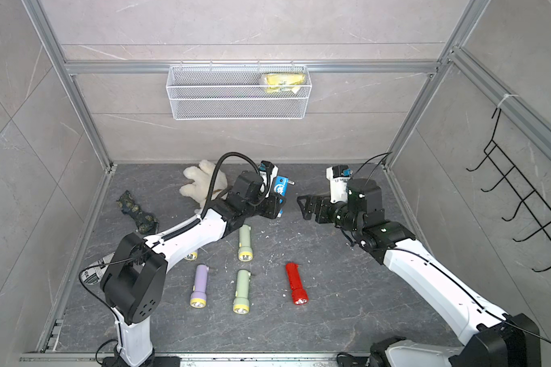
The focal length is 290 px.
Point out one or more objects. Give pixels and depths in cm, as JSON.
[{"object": "red flashlight", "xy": [299, 294], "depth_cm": 85.0}]
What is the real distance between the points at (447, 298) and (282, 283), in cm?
50.0
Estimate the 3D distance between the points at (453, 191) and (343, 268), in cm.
42.1
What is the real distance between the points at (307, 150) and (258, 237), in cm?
45.0
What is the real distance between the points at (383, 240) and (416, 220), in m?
0.682
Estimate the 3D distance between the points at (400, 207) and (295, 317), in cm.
61.0
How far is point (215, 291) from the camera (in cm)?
89.2
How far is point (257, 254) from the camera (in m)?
0.965
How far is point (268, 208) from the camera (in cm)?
77.9
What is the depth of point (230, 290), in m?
0.893
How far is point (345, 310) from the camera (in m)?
0.857
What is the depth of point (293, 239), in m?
1.003
